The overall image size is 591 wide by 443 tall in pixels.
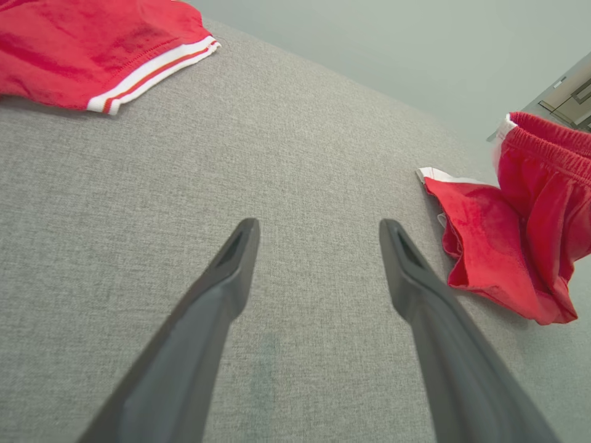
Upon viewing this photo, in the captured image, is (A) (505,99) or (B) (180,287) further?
(A) (505,99)

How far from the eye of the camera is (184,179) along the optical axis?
18.7 centimetres

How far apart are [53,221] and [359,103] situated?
12.60 inches

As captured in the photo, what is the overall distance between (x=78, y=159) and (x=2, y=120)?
43mm

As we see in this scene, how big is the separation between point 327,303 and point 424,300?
0.12 m

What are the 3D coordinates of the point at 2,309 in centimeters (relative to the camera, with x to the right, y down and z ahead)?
(-12.3, 3.7, 12.7)

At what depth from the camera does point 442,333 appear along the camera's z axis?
6.4cm

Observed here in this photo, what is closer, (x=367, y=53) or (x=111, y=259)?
(x=111, y=259)

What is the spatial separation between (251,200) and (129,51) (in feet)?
0.43

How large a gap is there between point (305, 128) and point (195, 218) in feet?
0.45

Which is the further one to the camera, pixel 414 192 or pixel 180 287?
pixel 414 192

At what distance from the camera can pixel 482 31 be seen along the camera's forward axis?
0.62 metres

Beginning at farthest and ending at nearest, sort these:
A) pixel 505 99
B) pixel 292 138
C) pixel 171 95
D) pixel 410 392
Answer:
pixel 505 99
pixel 292 138
pixel 171 95
pixel 410 392

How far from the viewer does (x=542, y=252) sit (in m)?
0.25

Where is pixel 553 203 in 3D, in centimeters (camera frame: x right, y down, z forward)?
(21.1, -1.5, 23.0)

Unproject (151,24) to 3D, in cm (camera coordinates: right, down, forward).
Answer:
(-10.0, -13.7, 20.4)

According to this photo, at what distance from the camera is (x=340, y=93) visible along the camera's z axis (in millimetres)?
349

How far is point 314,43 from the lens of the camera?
637mm

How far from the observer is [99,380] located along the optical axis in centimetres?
13.2

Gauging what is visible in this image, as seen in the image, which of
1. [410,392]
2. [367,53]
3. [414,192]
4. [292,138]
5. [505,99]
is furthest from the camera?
[505,99]

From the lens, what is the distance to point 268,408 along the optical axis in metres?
0.16

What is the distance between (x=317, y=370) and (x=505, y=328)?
19.4cm

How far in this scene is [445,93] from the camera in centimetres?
75.5
